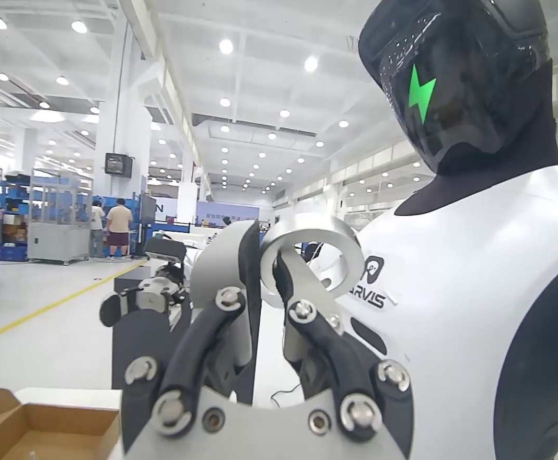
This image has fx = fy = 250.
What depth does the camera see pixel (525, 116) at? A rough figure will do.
About 25 cm
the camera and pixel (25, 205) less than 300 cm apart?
No
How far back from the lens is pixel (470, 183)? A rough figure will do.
About 28 cm
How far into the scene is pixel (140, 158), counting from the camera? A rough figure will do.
About 566 cm
